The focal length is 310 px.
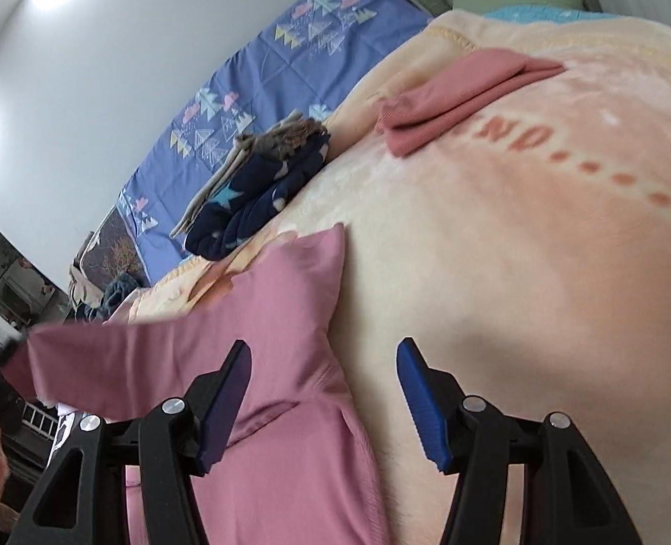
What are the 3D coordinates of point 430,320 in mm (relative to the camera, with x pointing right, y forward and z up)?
(49, 152, -24)

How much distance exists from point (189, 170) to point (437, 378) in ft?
3.94

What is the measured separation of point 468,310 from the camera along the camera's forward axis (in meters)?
0.14

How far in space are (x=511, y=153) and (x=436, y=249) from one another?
0.08 metres

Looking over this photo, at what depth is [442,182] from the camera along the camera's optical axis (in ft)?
0.66

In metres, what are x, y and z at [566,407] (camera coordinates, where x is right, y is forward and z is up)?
(0.089, 0.085, -0.052)

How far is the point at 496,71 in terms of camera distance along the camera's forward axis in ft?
0.67

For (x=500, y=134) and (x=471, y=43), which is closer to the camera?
(x=500, y=134)

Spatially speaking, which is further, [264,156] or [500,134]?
[264,156]

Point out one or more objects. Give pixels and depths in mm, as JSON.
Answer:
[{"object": "plain white wall", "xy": [140, 42], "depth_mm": 842}, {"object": "blue patterned quilt", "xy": [281, 72], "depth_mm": 918}, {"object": "peach blanket", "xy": [556, 252], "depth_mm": 118}]

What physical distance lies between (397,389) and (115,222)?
1.47 meters

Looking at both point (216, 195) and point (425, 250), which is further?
point (216, 195)

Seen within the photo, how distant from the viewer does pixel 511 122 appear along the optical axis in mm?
178

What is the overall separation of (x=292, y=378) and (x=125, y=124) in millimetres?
1446

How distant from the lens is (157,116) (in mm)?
1037

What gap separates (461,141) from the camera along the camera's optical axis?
208mm

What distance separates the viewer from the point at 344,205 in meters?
0.29

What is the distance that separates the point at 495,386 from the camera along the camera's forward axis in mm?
111
